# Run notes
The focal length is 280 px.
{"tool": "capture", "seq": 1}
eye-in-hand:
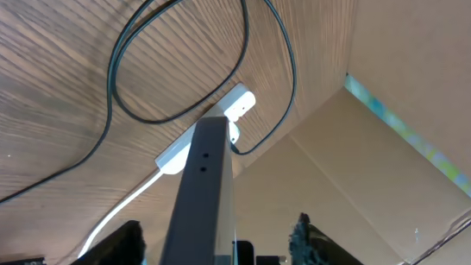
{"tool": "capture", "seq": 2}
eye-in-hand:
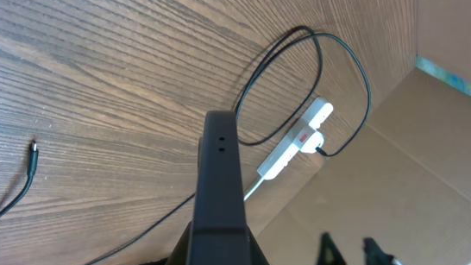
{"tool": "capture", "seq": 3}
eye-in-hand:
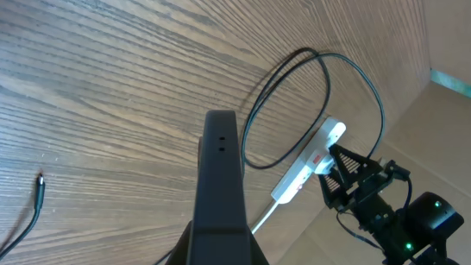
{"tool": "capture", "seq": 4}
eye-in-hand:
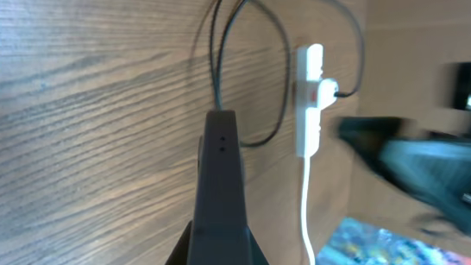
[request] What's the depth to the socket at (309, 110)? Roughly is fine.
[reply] Roughly 51 centimeters.
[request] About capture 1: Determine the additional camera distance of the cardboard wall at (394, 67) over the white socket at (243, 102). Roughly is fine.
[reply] The cardboard wall at (394, 67) sits 10 centimeters further back.
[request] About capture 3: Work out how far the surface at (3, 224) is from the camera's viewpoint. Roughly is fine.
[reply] Roughly 26 centimeters from the viewpoint.
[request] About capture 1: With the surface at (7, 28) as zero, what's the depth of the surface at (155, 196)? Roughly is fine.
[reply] The surface at (155, 196) sits 39 centimeters further back.
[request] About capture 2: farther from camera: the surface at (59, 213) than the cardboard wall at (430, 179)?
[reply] Nope
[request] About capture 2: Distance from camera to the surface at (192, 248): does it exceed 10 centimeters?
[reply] Nope
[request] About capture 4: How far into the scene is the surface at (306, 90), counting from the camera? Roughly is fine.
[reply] About 49 centimeters.
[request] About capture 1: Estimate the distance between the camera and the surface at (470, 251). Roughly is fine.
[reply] Maybe 64 centimeters.
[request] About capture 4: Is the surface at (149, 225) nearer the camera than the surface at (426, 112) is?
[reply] Yep
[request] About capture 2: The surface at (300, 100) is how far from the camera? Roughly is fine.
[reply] Roughly 53 centimeters from the viewpoint.
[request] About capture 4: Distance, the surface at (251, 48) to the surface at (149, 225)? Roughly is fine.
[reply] I get 26 centimeters.
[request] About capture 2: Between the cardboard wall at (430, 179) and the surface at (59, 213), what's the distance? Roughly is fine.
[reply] Roughly 87 centimeters in a straight line.
